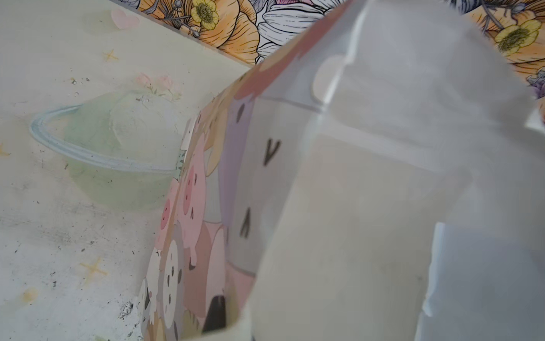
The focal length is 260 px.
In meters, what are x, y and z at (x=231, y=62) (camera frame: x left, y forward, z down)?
(0.089, 0.532, -0.212)

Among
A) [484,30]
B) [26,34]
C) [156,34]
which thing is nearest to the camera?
[26,34]

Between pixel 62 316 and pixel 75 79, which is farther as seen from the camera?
pixel 75 79

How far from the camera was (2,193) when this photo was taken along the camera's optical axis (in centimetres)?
25.8

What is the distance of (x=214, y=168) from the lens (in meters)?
0.117

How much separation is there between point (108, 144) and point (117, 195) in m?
0.075

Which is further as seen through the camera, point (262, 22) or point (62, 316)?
point (262, 22)

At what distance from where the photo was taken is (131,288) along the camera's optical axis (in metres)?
0.293

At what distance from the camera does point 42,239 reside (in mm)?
263

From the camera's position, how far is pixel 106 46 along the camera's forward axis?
1.324ft

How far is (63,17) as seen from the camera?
0.383 metres

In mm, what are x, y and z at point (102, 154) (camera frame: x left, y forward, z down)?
(243, 332, -21)

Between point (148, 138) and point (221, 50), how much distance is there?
283 millimetres

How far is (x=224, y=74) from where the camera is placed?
1.663ft

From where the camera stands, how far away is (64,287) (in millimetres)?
260

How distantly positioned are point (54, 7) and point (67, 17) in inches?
1.17

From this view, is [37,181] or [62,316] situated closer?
[62,316]

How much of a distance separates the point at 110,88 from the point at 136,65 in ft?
0.222

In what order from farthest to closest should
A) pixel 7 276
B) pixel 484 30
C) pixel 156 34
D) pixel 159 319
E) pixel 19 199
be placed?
pixel 484 30, pixel 156 34, pixel 19 199, pixel 7 276, pixel 159 319

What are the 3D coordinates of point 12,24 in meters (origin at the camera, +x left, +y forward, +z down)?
(0.408, 0.336, -0.215)

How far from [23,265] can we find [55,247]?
0.109 ft

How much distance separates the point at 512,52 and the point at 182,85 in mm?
585

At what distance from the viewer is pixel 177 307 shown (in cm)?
13.5
